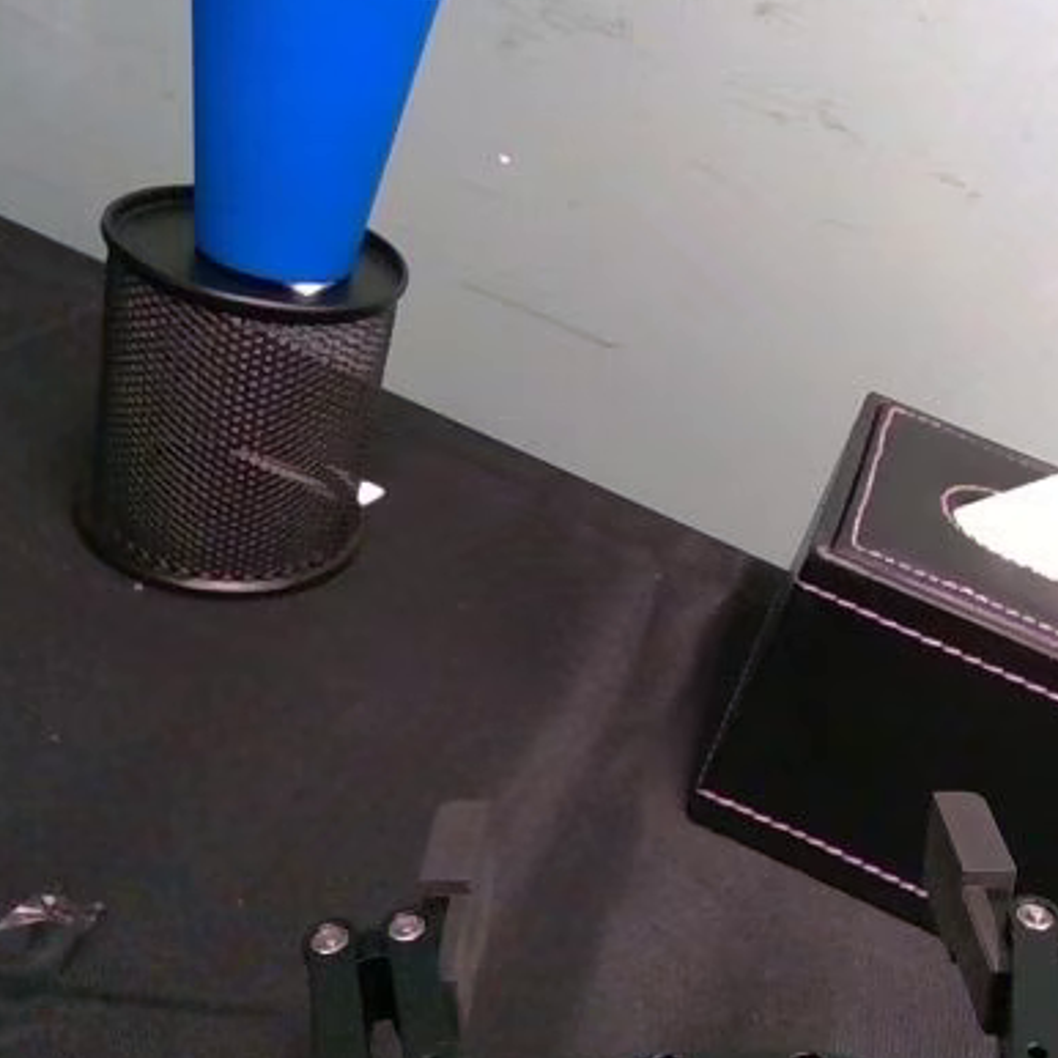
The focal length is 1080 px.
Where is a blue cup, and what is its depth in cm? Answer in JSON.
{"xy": [313, 31], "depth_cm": 25.8}
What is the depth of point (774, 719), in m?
0.285
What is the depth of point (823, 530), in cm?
27.4
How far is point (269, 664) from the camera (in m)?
0.307
